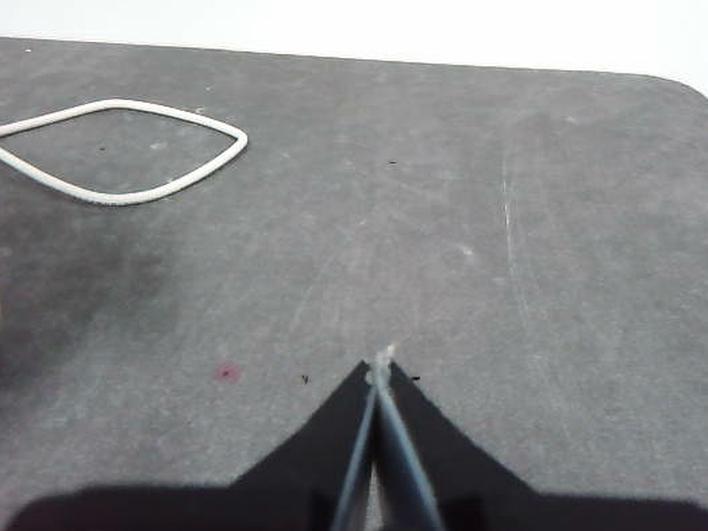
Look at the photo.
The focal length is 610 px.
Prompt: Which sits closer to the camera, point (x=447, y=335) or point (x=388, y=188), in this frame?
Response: point (x=447, y=335)

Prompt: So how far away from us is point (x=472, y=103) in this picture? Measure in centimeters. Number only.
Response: 61.4

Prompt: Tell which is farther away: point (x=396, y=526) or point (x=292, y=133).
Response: point (x=292, y=133)

